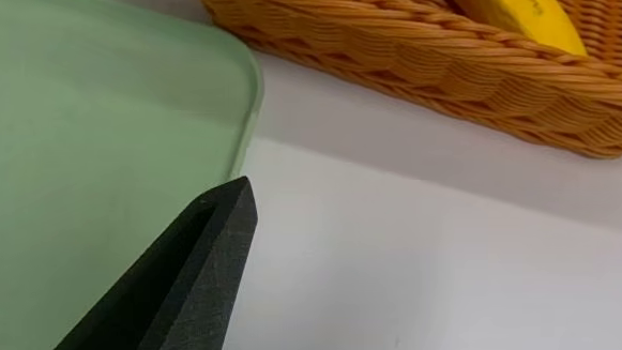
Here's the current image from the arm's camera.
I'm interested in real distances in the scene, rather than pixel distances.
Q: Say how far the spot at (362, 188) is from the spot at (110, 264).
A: The distance is about 11.0 centimetres.
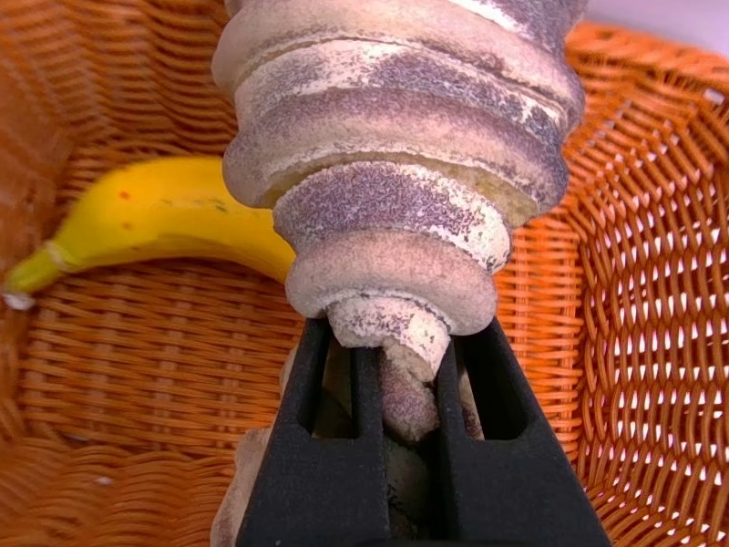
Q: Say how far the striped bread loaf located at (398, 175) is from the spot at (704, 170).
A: The distance is about 18.7 centimetres.
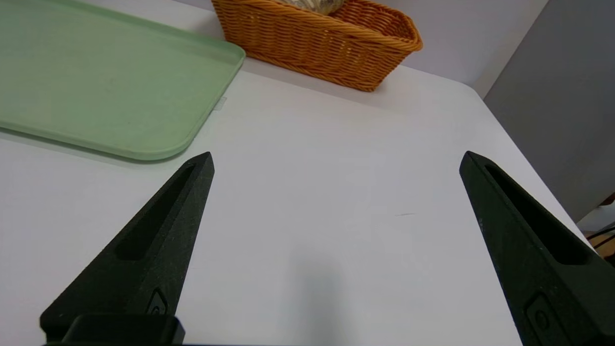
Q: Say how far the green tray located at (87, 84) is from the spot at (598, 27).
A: The distance is about 83.0 centimetres.
